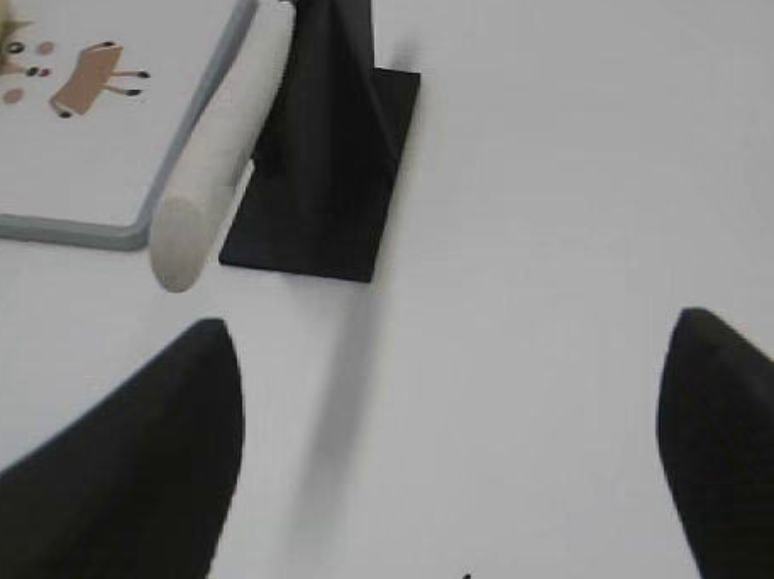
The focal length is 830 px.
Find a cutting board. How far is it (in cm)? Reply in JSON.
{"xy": [61, 148], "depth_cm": 45.7}
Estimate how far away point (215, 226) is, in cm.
27.0
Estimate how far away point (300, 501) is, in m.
0.347
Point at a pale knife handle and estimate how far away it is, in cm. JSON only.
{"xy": [193, 205], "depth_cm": 26.3}
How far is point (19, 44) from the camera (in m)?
0.508
